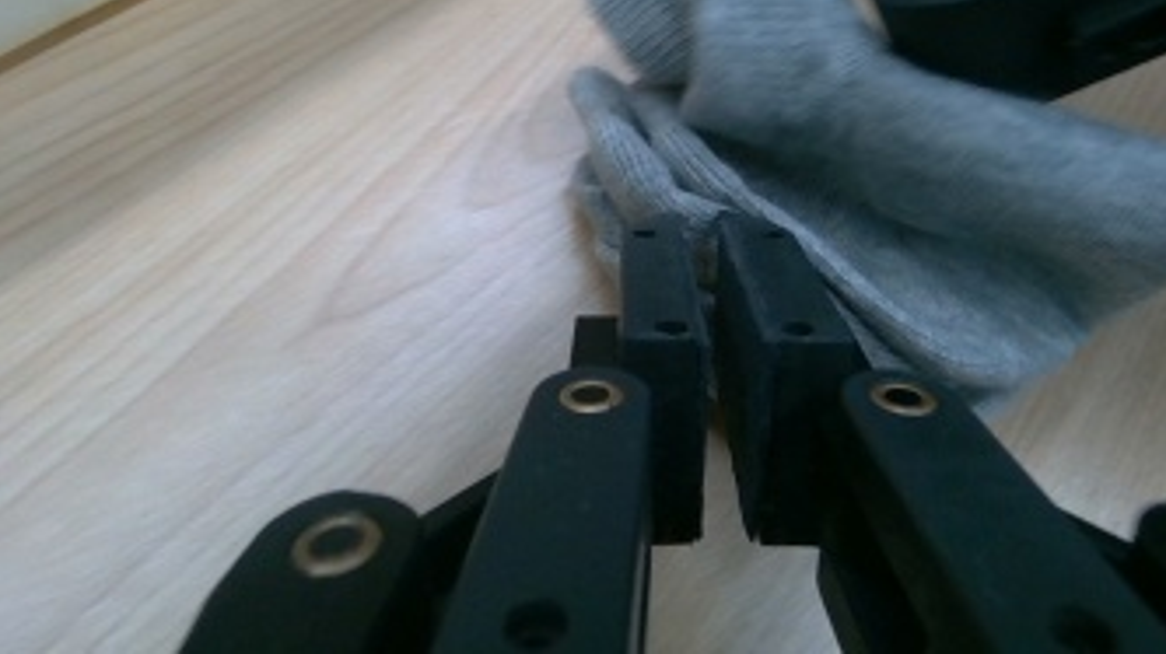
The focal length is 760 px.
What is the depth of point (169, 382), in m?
0.112
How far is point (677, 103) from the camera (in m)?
0.112
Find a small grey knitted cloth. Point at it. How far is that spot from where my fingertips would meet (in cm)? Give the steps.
Where the fingertips would meet: at (692, 285), depth ≈ 11.4 cm
Small grey knitted cloth: at (989, 215), depth ≈ 8.7 cm
Forward = object depth − fingertip depth = 8.7 − 11.4 = -2.7 cm
Right of the fingertips ≈ 3.2 cm
Down from the fingertips ≈ -1.0 cm
Total distance = √(forward² + right² + down²) = √((-2.7)² + 3.2² + (-1.0)²) = 4.3 cm
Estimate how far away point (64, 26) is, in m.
0.141
